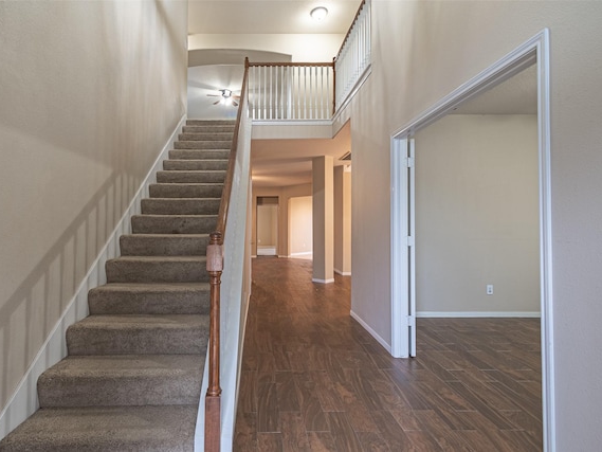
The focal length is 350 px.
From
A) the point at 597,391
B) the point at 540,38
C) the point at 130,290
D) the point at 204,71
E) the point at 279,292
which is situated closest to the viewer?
the point at 597,391

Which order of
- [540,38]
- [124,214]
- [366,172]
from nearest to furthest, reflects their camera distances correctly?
1. [540,38]
2. [124,214]
3. [366,172]

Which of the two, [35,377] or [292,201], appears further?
[292,201]

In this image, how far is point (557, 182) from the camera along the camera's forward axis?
145 centimetres

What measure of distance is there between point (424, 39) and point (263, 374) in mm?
2932

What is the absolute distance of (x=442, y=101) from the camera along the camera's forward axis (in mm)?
2365

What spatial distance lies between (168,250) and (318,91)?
201 inches

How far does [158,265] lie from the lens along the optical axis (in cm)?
278

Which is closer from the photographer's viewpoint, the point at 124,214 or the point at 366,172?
the point at 124,214

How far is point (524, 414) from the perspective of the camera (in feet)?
7.27

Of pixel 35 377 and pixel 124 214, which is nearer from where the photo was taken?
pixel 35 377

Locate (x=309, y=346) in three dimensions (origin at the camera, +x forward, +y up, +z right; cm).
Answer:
(348, -121, 9)

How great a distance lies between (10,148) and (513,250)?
526 centimetres

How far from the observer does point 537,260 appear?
15.2 ft

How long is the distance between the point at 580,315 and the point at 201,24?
8.01 metres

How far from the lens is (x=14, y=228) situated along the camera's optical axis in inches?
69.4

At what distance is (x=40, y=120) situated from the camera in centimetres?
197

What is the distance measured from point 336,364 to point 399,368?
21.0 inches

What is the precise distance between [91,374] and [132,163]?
2082mm

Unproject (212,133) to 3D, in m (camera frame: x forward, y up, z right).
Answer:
(5.24, 1.39, -1.34)

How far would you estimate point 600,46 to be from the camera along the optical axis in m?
1.26

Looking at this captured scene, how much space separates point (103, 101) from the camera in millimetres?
2769

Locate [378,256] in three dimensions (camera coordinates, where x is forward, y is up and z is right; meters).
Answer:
(3.63, -0.32, 0.82)
